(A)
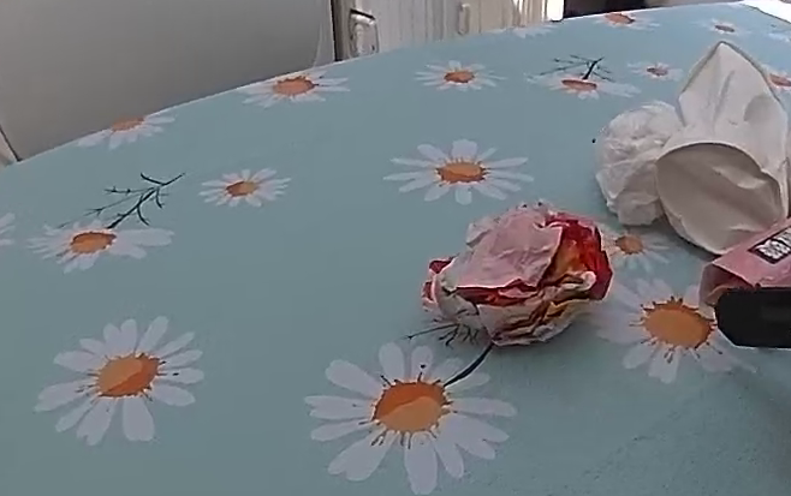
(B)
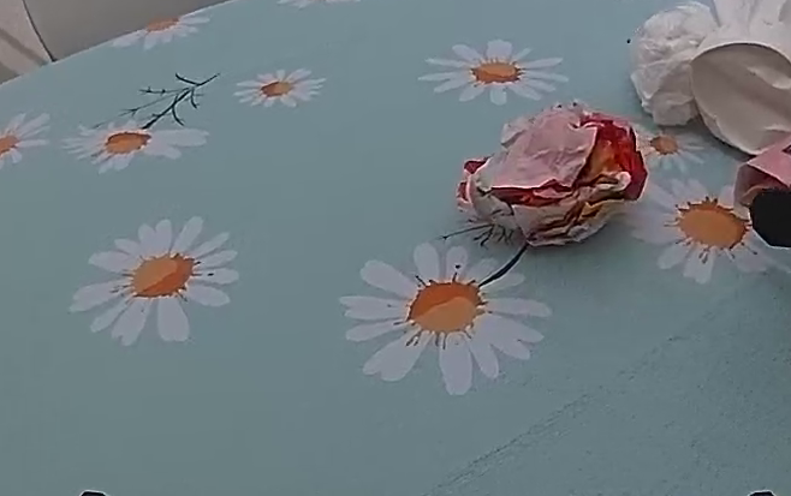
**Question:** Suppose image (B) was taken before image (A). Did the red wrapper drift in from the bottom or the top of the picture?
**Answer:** the top

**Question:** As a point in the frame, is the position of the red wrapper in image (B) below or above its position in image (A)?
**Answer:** above

